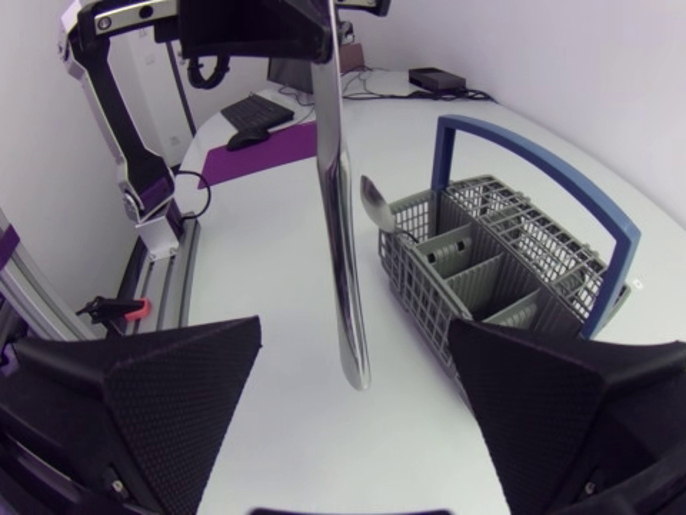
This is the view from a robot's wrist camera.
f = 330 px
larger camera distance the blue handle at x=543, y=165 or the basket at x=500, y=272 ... the basket
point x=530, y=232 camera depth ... 28.4 cm
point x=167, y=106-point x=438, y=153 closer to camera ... point x=438, y=153
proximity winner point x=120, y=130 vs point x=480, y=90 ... point x=120, y=130
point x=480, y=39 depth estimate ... 83.4 cm
